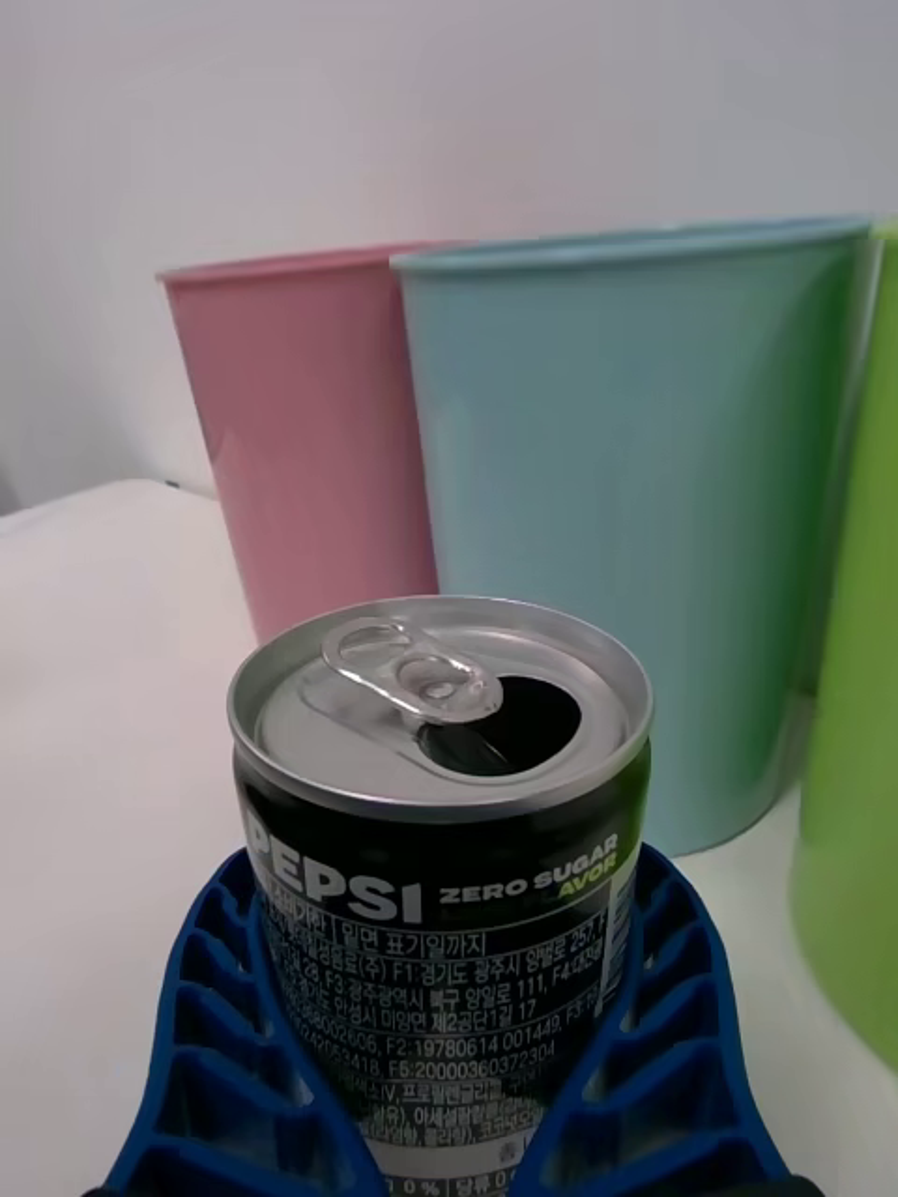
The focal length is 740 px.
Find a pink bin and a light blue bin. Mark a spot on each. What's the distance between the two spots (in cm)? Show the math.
Pink bin: pixel (304, 401), depth ≈ 31.2 cm
Light blue bin: pixel (665, 446), depth ≈ 20.8 cm
Difference in the image plane ≈ 12.8 cm
Depth difference = 31.2 - 20.8 = 10.4 cm
Straight-line distance = √(difference in the image plane² + depth difference²) = √(12.8² + 10.4²) = 16.5 cm
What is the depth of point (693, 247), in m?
0.181
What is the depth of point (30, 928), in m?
0.290
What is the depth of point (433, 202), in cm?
41.2
